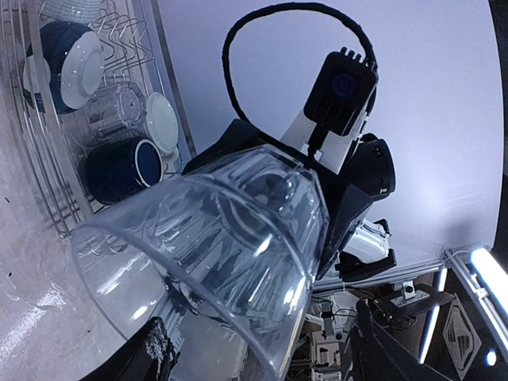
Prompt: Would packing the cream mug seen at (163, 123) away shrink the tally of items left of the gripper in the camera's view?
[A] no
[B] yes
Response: B

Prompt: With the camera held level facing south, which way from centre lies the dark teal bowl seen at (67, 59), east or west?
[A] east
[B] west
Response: A

